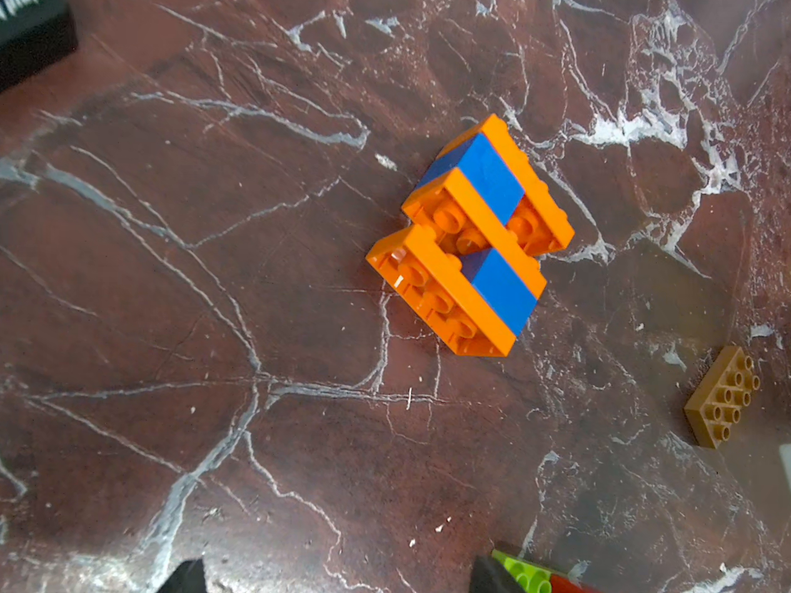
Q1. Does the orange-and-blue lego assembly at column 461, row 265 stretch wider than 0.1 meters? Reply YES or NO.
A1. NO

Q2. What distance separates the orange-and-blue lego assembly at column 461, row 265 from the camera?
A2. 16.7 centimeters

